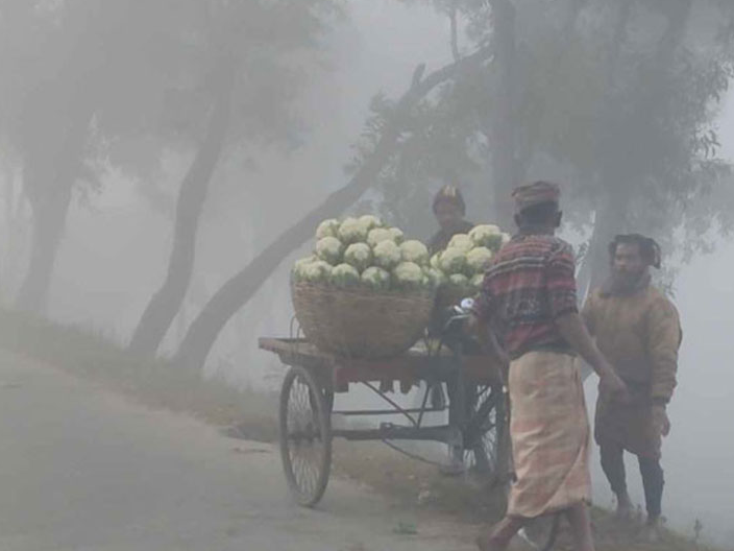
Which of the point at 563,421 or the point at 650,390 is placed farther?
the point at 650,390

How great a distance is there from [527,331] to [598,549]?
149 cm

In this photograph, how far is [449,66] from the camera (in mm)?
24216

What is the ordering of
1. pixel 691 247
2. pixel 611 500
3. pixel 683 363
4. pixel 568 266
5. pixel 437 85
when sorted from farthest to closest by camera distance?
pixel 683 363
pixel 691 247
pixel 437 85
pixel 611 500
pixel 568 266

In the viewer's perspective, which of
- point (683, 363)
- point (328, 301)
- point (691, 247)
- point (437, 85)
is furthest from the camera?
point (683, 363)

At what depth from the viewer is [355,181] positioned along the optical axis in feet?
78.8

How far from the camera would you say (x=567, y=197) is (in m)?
23.5

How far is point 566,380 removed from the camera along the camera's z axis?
265 inches

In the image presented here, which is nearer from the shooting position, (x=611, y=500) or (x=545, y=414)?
(x=545, y=414)

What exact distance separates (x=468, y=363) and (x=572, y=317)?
68.4 inches

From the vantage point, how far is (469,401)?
346 inches

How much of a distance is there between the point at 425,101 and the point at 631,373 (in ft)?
50.1

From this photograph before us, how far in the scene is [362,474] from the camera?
1041 centimetres

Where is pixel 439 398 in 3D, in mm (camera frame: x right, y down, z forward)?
(446, 755, 8871)

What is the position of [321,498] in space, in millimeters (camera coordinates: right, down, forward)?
(-292, 1431, 9254)

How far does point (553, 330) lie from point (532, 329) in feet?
0.32

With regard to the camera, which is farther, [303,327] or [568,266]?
[303,327]

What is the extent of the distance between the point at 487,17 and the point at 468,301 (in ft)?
52.3

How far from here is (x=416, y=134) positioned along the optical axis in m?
22.7

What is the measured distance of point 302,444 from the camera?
930cm

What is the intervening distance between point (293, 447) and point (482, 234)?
207 cm

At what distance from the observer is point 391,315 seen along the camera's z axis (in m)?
8.00

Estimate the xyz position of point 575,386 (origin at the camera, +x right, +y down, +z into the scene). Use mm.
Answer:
(974, 520, 6749)
